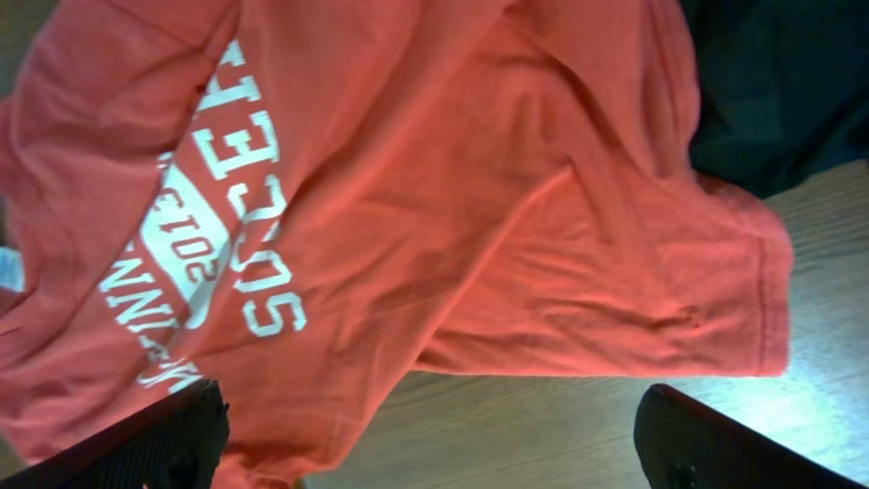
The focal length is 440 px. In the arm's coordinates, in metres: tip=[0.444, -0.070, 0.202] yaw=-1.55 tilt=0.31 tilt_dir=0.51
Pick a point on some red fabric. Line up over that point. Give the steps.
Red fabric: at (424, 204)
Where the gripper would land: (477, 247)
Error right in the picture ≈ -0.036 m
Error up in the picture ≈ 0.029 m
Picture right, in the arm's axes = (cos(yaw), sin(yaw)) = (cos(-1.55), sin(-1.55)) = (0.021, -1.000)
Picture up, in the arm's axes = (-sin(yaw), cos(yaw)) = (1.000, 0.021)
Move = error right × picture right + error up × picture up = -0.036 × (0.021, -1.000) + 0.029 × (1.000, 0.021) = (0.028, 0.037) m
Goal = tip + move = (0.444, -0.070) + (0.028, 0.037) = (0.472, -0.033) m
Distance to move = √(0.028² + 0.037²) = 0.046 m
Lined up to begin with (within 0.02 m)? 0.046 ≥ 0.02, so no
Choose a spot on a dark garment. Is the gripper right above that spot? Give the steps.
Dark garment: at (782, 48)
Where the gripper would land: (477, 247)
Error right in the picture ≈ 0.165 m
Error up in the picture ≈ 0.118 m
Picture right, in the arm's axes = (cos(yaw), sin(yaw)) = (cos(-1.55), sin(-1.55)) = (0.021, -1.000)
Picture up, in the arm's axes = (-sin(yaw), cos(yaw)) = (1.000, 0.021)
Move = error right × picture right + error up × picture up = 0.165 × (0.021, -1.000) + 0.118 × (1.000, 0.021) = (0.121, -0.163) m
Goal = tip + move = (0.444, -0.070) + (0.121, -0.163) = (0.565, -0.233) m
Distance to move = √(0.121² + (-0.163)²) = 0.203 m
Lined up (within 0.02 m)? 0.203 ≥ 0.02, so no
